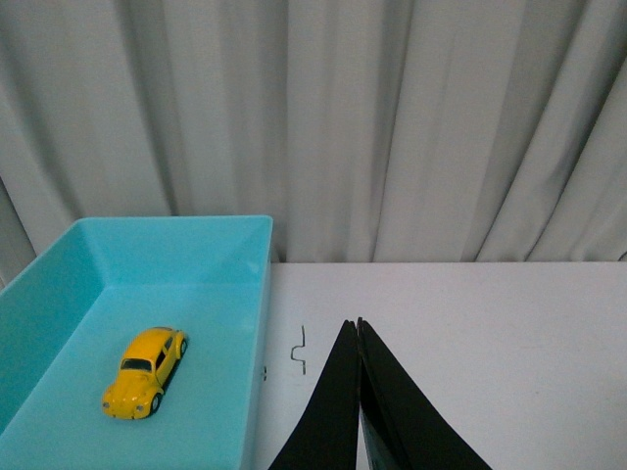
- How far back from the lens is the white table at (x=470, y=324)?
- 48.4 cm
- Tell me: the small dark squiggle at (x=301, y=349) or the beetle at (x=143, y=370), which is nearer the camera?
- The beetle
- Of the two, the spot at (x=544, y=199) and the spot at (x=188, y=409), which one is farther back?
- The spot at (x=544, y=199)
- which one is more distant the spot at (x=474, y=390) or the spot at (x=405, y=254)
- The spot at (x=405, y=254)
- Work out how far the spot at (x=423, y=191) is from the camera's viewpoint.
- 50.6 cm
- Range to the spot at (x=26, y=391)?
- 38.2 cm
- How far away from the viewer does the spot at (x=171, y=305) sit?
- 49.8 cm
- need distance the white table at (x=470, y=324) to the spot at (x=423, y=191)
- 17.8 cm
